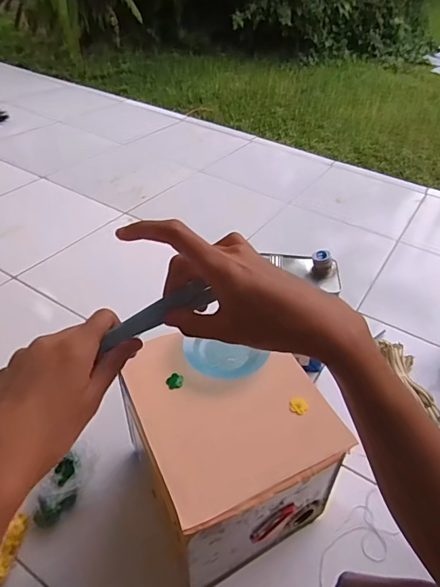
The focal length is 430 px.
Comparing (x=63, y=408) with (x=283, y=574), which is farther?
(x=283, y=574)

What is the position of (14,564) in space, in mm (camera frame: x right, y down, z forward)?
(-295, 390, 676)

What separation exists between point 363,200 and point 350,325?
1.50 meters

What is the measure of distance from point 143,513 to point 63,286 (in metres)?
0.64

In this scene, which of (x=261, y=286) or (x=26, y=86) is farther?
(x=26, y=86)

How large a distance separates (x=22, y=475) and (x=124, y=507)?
1.787 ft

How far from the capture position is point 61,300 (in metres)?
1.15

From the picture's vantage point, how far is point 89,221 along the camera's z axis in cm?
143.8

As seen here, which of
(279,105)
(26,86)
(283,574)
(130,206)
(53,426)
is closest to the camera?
(53,426)

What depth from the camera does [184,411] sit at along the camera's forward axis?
59.9 centimetres

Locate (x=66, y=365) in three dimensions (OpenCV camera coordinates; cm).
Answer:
(-9.0, 4.2, 26.6)

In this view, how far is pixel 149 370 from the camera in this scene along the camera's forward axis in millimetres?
617

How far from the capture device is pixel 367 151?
222.6cm

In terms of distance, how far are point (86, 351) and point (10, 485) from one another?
79 millimetres

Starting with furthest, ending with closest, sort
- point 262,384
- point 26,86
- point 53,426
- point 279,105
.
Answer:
1. point 279,105
2. point 26,86
3. point 262,384
4. point 53,426

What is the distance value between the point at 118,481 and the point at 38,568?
0.15 meters

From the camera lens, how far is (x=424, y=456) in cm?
27.6

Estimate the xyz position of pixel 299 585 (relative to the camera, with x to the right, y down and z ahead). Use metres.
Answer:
(0.118, 0.426, 0.648)

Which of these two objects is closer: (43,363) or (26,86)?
(43,363)

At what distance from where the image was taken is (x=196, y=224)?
1.37 metres

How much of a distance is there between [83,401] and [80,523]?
0.55m

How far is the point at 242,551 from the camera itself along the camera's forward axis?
2.037 ft

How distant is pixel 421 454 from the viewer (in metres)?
0.28
